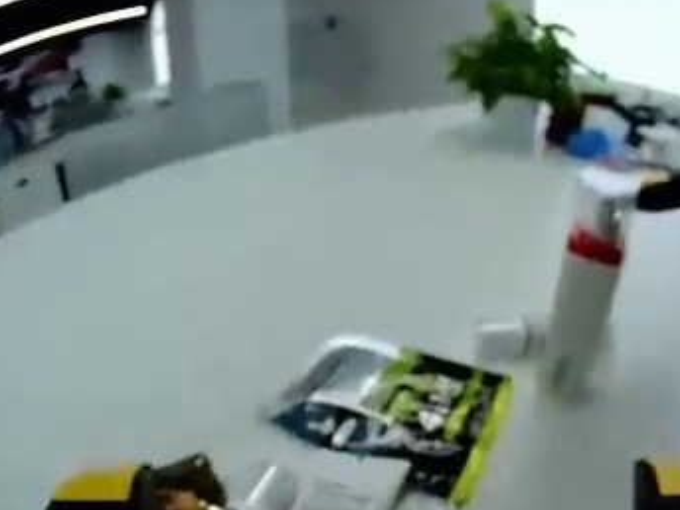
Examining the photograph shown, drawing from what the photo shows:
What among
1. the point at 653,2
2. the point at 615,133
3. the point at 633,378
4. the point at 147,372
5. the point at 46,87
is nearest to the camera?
the point at 633,378

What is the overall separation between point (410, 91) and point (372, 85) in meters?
0.327

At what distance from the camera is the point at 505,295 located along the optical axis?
0.396 metres

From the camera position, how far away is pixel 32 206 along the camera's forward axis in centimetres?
168.6

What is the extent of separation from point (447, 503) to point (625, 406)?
0.534 ft

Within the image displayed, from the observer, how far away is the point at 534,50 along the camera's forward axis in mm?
862

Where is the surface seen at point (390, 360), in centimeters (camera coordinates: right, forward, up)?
(4.0, 32.6, -8.4)

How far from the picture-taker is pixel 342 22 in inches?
111.71

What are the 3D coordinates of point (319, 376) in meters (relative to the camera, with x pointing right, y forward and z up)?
(-0.017, 0.318, -0.094)

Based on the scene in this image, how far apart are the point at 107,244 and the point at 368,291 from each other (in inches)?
17.81

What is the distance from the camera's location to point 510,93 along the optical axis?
89.1 cm

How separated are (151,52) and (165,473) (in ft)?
18.255

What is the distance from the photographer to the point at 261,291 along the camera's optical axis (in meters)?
0.439

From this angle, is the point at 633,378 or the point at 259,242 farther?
the point at 259,242

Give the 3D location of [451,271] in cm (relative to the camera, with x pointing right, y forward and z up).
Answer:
(12.1, 44.6, -1.8)

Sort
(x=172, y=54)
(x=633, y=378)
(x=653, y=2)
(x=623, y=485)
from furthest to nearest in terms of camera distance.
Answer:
(x=172, y=54) > (x=653, y=2) > (x=633, y=378) > (x=623, y=485)

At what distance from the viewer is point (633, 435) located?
22.4 cm

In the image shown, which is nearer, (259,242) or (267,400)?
(267,400)

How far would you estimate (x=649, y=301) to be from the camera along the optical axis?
14.16 inches

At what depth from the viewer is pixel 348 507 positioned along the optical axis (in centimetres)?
19.9

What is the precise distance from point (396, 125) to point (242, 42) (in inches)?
70.74

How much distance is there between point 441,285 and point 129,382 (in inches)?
12.54

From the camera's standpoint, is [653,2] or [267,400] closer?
[267,400]
